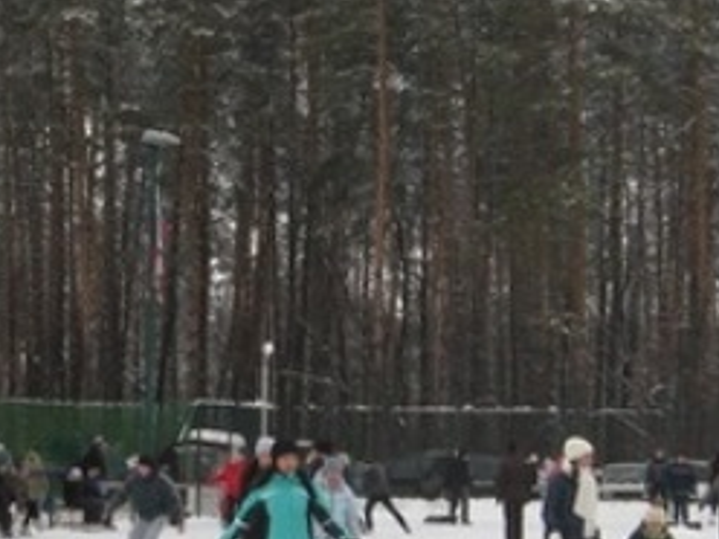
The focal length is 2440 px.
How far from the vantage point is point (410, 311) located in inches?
3022

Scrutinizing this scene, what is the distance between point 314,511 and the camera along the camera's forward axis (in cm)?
1606

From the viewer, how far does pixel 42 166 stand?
69.3 metres

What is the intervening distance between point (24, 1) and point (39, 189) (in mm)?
7143

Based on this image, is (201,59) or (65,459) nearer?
(65,459)

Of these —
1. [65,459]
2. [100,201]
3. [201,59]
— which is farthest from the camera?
[100,201]

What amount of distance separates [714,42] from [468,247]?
9335 millimetres

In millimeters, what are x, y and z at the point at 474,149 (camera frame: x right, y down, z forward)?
(3062, -3225, 65402)

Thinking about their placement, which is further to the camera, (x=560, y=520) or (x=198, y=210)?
(x=198, y=210)

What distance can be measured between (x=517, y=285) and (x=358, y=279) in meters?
11.8

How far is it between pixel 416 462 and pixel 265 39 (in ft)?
38.4

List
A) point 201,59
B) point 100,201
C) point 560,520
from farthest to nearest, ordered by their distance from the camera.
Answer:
point 100,201
point 201,59
point 560,520

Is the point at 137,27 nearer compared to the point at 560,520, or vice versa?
the point at 560,520

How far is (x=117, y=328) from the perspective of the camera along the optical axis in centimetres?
6811

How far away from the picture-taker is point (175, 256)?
65851 millimetres

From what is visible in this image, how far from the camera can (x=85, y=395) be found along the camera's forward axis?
6778 cm

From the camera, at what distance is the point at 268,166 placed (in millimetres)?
65744

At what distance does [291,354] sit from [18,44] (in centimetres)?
1154

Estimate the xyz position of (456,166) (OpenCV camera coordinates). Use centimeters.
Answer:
(271, -288, 6833)

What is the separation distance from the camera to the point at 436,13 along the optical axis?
2507 inches

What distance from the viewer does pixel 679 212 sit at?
67338 mm

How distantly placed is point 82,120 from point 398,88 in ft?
29.3

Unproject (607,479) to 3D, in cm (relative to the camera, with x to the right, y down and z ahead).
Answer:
(601, 511, 5953)
